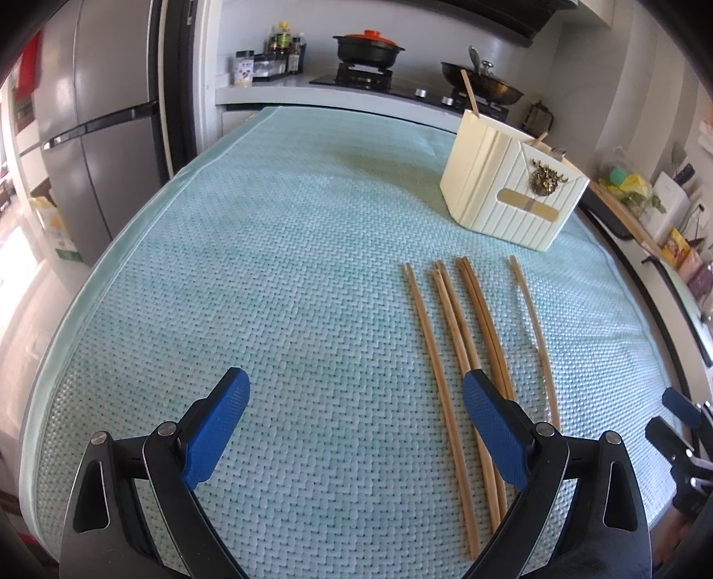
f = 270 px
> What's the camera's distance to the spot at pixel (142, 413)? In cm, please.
11.9 centimetres
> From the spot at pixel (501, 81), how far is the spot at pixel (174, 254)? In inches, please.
40.5 inches
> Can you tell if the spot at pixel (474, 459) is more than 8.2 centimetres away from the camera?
Yes
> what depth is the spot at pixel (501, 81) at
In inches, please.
24.2 inches
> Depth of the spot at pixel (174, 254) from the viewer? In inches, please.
8.1 inches
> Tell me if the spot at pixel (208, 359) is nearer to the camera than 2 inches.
No
